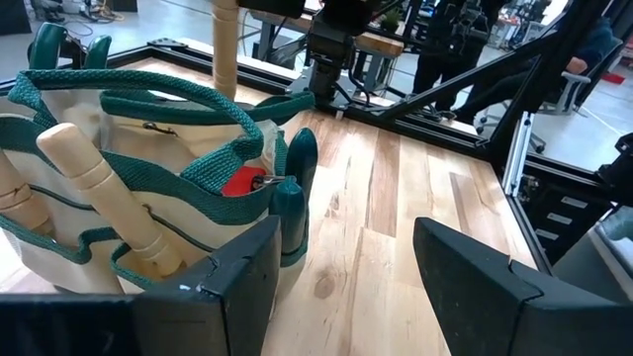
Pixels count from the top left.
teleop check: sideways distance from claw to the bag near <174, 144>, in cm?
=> left: 8.7
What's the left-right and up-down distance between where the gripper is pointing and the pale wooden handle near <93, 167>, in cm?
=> left: 10.6, then up: 1.5
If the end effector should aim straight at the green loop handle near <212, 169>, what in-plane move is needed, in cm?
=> left: 6.1, then up: 0.8
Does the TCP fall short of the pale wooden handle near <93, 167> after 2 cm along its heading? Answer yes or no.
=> yes
